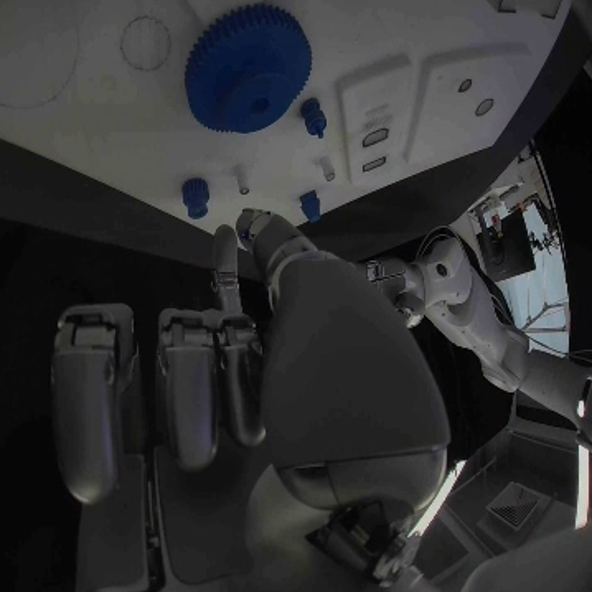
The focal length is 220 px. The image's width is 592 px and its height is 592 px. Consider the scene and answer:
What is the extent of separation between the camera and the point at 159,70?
0.07m

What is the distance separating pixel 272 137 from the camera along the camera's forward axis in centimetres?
14.4

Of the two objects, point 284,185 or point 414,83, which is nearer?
point 414,83

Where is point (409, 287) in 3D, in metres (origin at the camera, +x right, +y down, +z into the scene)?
(0.174, -0.009, 0.318)

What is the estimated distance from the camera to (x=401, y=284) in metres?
0.31

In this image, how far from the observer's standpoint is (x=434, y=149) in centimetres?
19.8

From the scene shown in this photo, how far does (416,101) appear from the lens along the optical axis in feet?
0.44

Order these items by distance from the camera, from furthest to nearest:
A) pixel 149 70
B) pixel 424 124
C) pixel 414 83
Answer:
pixel 424 124 → pixel 414 83 → pixel 149 70

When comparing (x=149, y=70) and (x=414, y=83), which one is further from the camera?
(x=414, y=83)

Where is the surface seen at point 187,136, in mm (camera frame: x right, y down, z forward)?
(-66, -81, 114)

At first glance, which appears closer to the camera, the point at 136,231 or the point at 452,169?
the point at 136,231

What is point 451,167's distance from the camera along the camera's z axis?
0.852 ft

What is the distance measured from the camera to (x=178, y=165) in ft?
0.43

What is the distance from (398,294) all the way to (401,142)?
0.18 m

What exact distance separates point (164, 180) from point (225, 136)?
5.5cm

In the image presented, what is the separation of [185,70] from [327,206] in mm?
217

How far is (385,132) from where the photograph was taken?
159 mm

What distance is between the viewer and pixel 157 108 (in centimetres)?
8.8

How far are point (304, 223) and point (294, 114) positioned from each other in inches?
6.86

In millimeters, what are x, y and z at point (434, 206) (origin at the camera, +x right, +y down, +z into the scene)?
(289, -142, 400)

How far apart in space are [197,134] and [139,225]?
0.11 meters

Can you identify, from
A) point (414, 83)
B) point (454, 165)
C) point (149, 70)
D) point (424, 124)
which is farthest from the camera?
point (454, 165)

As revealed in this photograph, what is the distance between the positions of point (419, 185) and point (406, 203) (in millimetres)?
55
